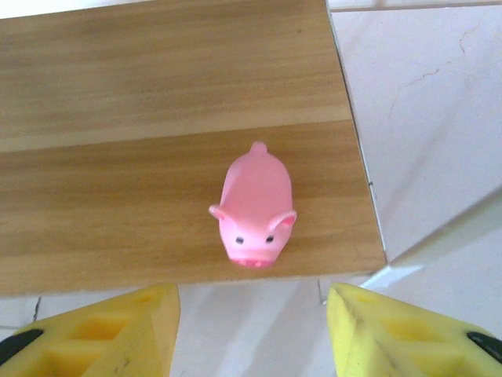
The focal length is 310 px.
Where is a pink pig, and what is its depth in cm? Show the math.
Position in the image: (255, 212)
Endpoints: (230, 260), (280, 161)
Size in pixels = sqrt((280 - 230)^2 + (260 - 161)^2) = 111 px
Physical size: about 4.5 cm
Distance from the camera = focal length * physical size / size in pixels = 310 * 4.5 / 111 = 12.6 cm
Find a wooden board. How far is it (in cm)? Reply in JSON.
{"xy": [133, 102], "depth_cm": 18.1}
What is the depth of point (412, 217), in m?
0.301
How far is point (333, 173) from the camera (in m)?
0.150
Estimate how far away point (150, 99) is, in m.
0.181
